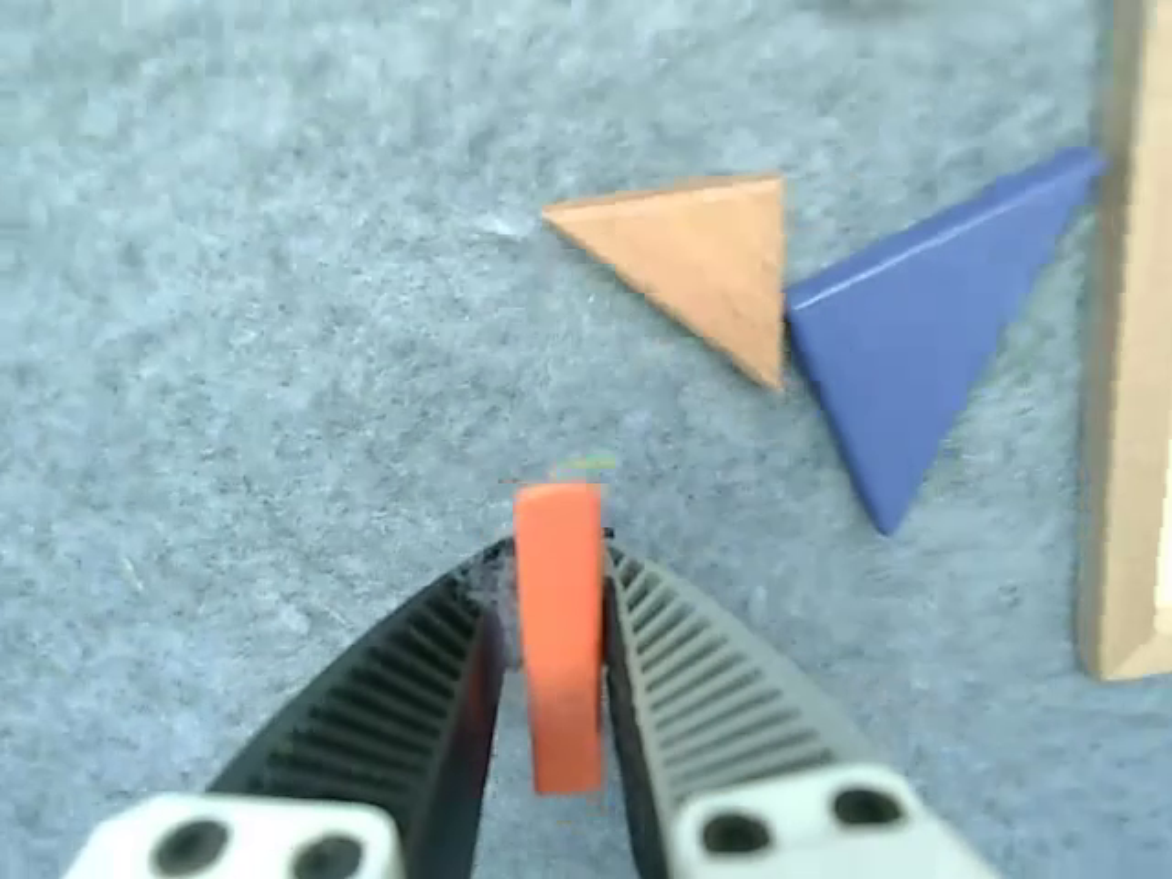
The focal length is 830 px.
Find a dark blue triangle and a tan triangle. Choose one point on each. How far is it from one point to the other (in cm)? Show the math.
Dark blue triangle: pixel (898, 328), depth ≈ 12.5 cm
Tan triangle: pixel (698, 246), depth ≈ 11.9 cm
Difference in the image plane ≈ 3.3 cm
Depth difference = 12.5 - 11.9 = 0.6 cm
Straight-line distance = sqrt(difference in the image plane^2 + depth difference^2) = sqrt(3.3^2 + 0.6^2) = 3.4 cm
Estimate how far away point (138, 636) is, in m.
0.161
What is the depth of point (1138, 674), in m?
0.153
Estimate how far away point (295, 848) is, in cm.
7.0
